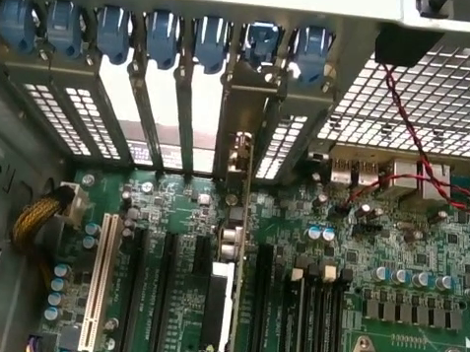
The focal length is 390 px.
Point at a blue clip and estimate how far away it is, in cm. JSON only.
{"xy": [17, 28], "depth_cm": 15.6}
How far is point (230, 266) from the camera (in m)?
0.182
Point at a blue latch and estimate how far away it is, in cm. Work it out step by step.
Position in the image: (113, 34)
Endpoints: (96, 35), (128, 36)
Span in pixels = sqrt((128 - 96)^2 + (36 - 35)^2) = 32 px
Actual span: about 1.3 cm
Depth = focal length * actual span / span in pixels = 390 * 1.3 / 32 = 15.8 cm
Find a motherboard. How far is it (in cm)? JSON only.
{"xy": [354, 304], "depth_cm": 24.8}
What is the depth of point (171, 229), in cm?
26.2
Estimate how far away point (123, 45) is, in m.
0.158
